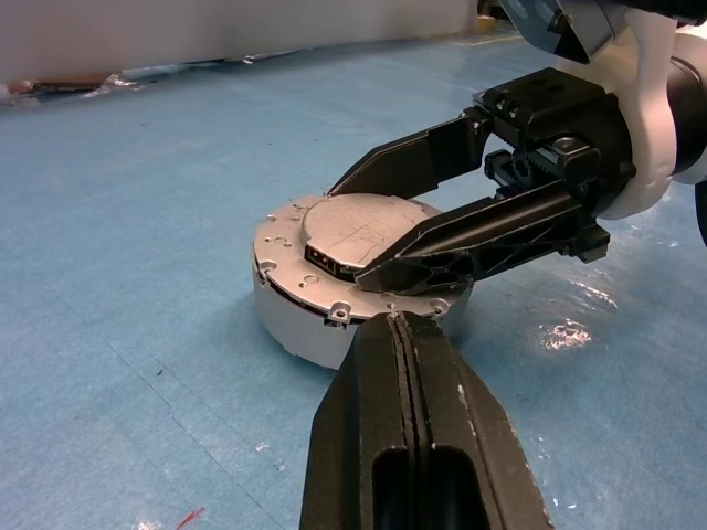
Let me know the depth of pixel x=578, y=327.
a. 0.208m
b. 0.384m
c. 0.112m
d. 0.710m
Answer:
a
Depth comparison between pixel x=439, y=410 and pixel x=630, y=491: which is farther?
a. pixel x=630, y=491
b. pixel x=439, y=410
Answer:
a
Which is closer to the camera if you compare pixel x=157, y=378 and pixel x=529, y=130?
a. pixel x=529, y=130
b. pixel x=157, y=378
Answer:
a
